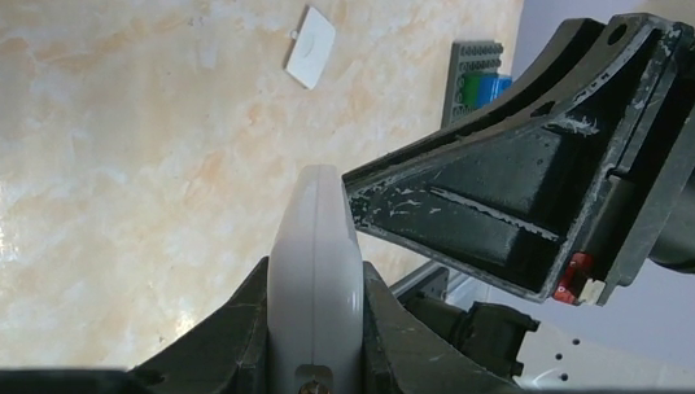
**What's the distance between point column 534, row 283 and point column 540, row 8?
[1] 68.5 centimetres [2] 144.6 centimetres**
[1]

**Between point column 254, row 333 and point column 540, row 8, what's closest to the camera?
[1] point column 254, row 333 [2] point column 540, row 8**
[1]

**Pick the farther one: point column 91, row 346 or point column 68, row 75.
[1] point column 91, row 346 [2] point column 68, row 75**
[1]

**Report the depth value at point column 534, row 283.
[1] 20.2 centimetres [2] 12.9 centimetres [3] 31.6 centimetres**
[1]

